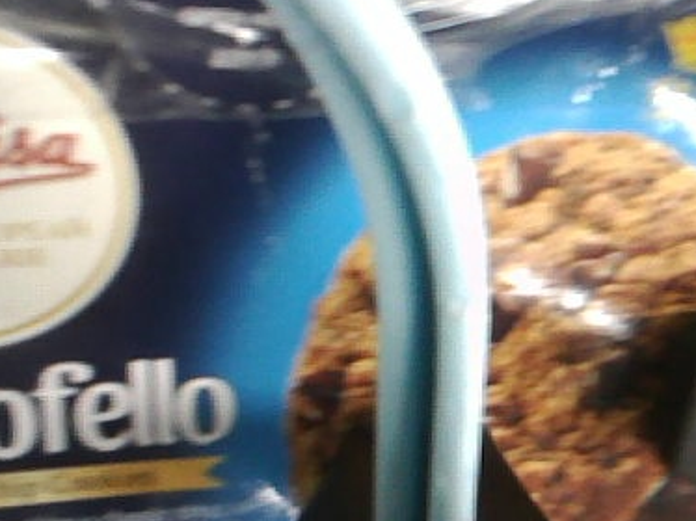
**Question:** Which one is deeper in the image, the surface at 689,326 or the surface at 239,41?
**Answer:** the surface at 689,326

**Question:** Tell me if the surface at 495,393 is nearer to the camera than 5.3 cm. True or false?
**Answer:** false

**Question:** What distance is the surface at 250,389 from the camera at?
**Answer:** 11.0 cm

**Question:** Determine the distance from the surface at 250,389 to the surface at 177,490.
**Answer:** 1.7 cm

**Question:** Where along the depth axis is the surface at 54,289, counting from the camera?
**Answer:** 10.4 cm

